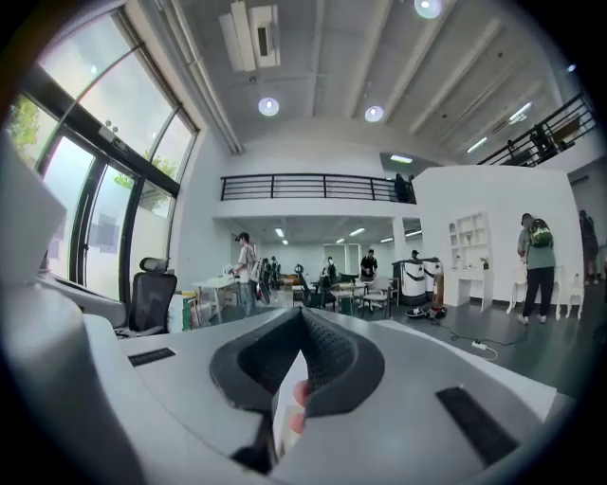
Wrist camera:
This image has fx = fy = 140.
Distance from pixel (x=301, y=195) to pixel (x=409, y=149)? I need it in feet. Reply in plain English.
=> 14.7 feet
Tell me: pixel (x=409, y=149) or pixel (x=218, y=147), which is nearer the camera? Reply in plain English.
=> The nearer one is pixel (x=218, y=147).
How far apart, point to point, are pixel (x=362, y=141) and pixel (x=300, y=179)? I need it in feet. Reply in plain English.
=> They're about 8.5 feet apart.
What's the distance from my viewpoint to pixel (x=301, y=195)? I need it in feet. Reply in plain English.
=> It's roughly 12.7 feet from the lens.
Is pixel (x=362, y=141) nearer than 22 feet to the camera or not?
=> yep
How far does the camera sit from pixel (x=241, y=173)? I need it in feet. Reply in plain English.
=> Somewhere near 12.8 feet.
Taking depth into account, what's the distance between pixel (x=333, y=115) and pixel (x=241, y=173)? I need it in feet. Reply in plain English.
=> Roughly 12.2 feet in a straight line.
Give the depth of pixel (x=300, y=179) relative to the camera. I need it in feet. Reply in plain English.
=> It's about 12.7 feet away.
